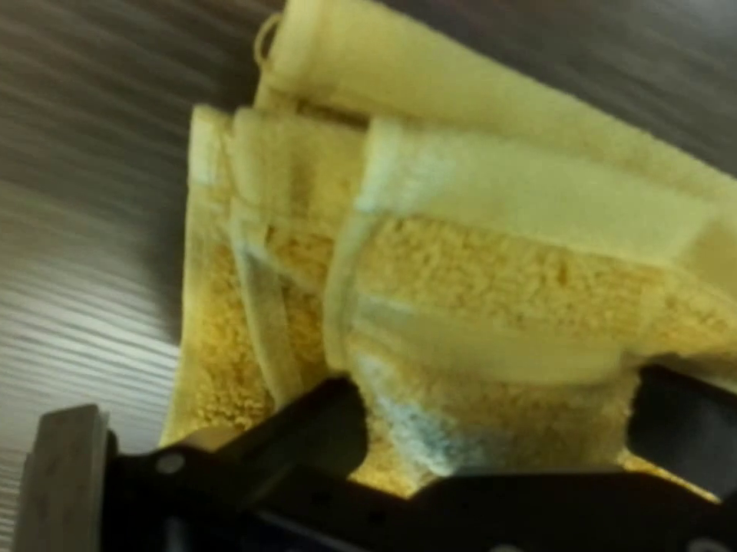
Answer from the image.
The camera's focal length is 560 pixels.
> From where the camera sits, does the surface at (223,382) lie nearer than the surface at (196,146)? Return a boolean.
False
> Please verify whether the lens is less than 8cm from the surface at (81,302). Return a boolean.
False
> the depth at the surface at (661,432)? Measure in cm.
12.6
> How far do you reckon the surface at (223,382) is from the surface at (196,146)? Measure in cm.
5.5
